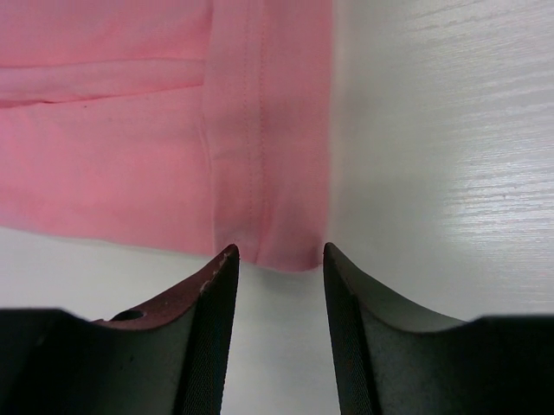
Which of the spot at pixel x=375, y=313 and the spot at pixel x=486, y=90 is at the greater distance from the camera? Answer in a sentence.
It's the spot at pixel x=486, y=90.
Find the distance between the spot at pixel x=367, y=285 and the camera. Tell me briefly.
Roughly 99 millimetres from the viewpoint.
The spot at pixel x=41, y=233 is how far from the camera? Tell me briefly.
Close to 249 millimetres.
